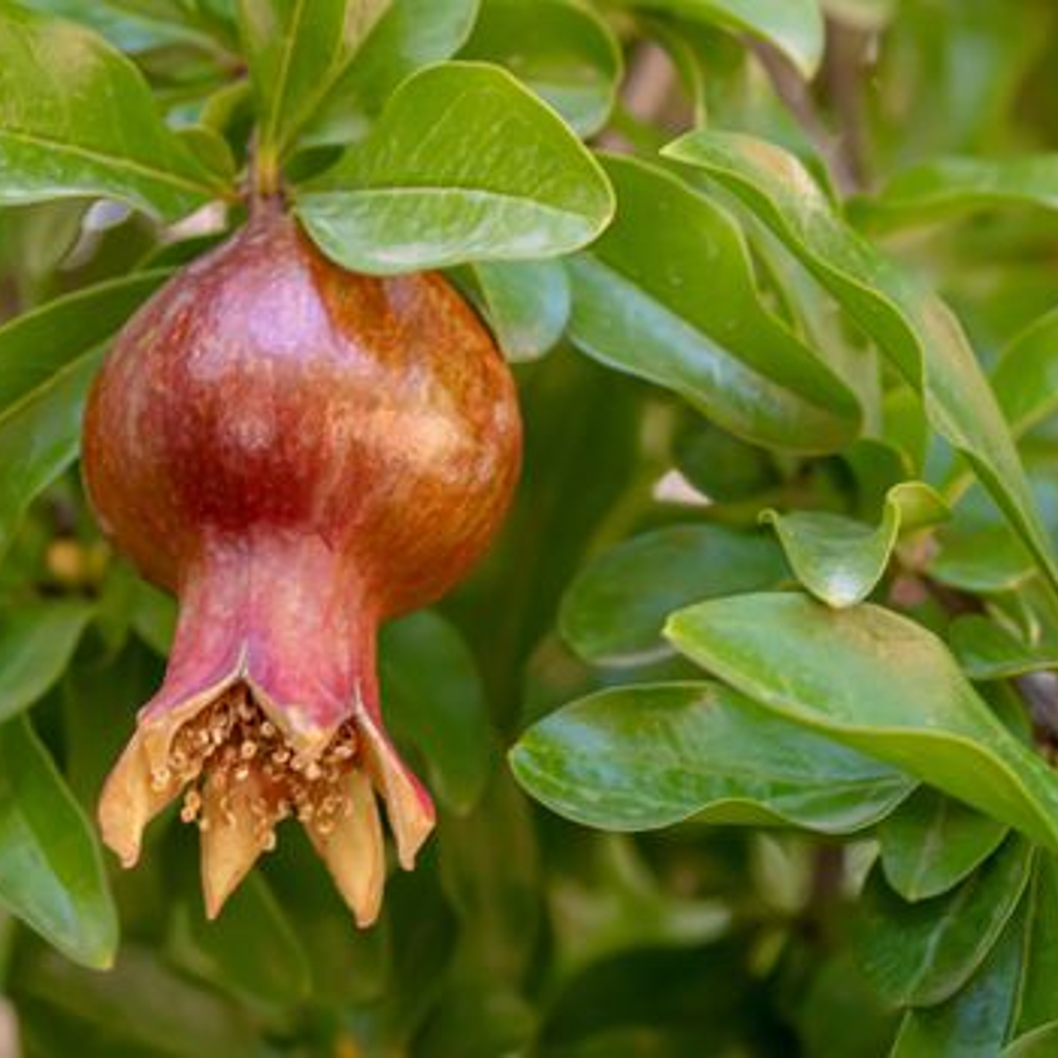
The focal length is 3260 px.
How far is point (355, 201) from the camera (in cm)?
34.9
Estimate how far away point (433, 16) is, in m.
0.363
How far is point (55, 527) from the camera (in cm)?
43.9
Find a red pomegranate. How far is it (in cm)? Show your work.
Position in the image: (291, 539)
Edge pixels: (213, 914), (315, 249)
Apparent size = sqrt((315 - 213)**2 + (914 - 249)**2) = 673 px
Actual size ~ 7.0 cm
Depth = focal length * actual size / apparent size = 3260 * 7.0 / 673 = 33.9 cm
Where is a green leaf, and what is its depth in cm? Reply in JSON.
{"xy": [914, 720], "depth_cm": 32.1}
